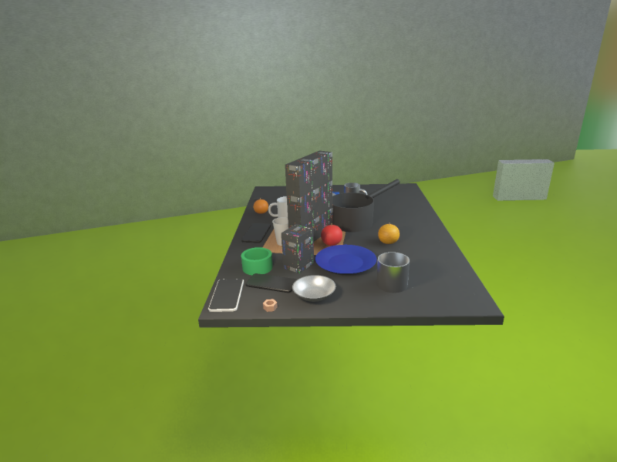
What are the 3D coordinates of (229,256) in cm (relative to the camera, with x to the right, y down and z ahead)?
(-26.5, 8.4, 142.8)

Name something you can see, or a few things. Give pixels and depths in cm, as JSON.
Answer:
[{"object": "plate", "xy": [345, 259], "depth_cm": 137.6}, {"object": "box", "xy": [298, 248], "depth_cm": 127.3}, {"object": "phone", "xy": [271, 282], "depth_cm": 124.8}, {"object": "mug", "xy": [392, 275], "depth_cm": 117.3}]

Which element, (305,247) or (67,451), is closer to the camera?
(305,247)

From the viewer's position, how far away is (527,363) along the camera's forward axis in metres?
2.139

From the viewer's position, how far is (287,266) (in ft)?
4.357

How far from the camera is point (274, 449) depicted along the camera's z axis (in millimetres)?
1737

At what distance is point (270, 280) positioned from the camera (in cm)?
126.0

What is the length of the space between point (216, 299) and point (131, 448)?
3.393ft

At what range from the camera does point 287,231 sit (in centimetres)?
129.8

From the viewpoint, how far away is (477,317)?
1089 millimetres

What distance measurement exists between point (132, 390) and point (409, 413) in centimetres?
130.6

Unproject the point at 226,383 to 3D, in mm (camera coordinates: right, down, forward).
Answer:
(-400, 742, 2079)

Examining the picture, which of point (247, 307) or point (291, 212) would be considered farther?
point (291, 212)

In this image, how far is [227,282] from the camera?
1255mm

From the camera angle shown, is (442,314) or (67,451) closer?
(442,314)

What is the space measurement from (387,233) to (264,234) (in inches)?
17.45

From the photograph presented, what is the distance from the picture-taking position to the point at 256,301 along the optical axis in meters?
1.177

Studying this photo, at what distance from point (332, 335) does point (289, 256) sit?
47.59 inches
